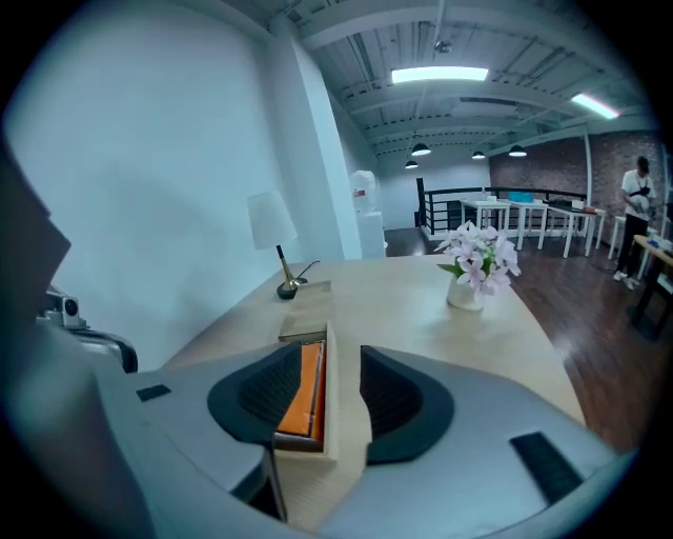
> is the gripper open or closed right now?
it's open
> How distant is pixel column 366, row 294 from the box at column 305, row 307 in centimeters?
21.4 centimeters.
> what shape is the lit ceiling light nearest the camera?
a long rectangle
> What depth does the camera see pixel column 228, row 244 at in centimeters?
61.1 centimeters.
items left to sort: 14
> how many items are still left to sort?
there are 14 items left to sort.
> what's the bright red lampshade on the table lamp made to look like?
the lampshade is white, not red
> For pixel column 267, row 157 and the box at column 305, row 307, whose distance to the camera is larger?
Pixel column 267, row 157.
